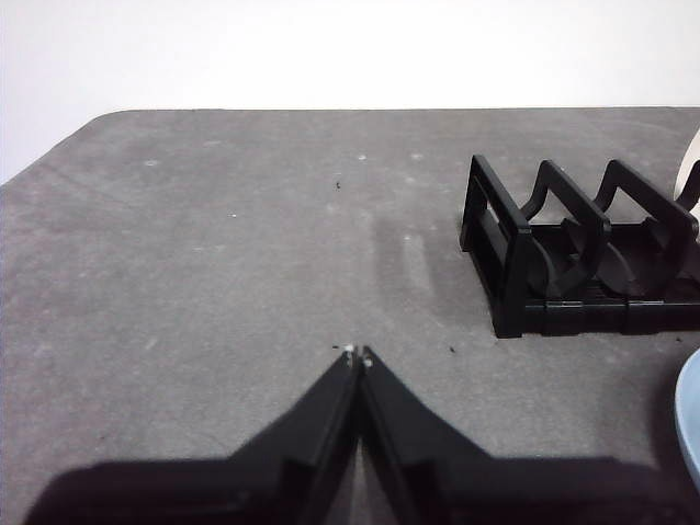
From where the picture was taken, the point at column 390, row 182 is about 51.8 centimetres away.
From the look of it, the point at column 237, row 196 is 48.7 centimetres from the camera.
In this photo, of the point at column 76, row 282 and the point at column 361, row 435, the one closer to the camera is the point at column 361, row 435.
In camera coordinates, the point at column 365, row 229 has a depth of 43.2 centimetres.
The camera's distance to the point at column 87, row 172 comes out to 53.8 centimetres.
The photo places the point at column 418, row 463 at a depth of 6.6 centimetres.
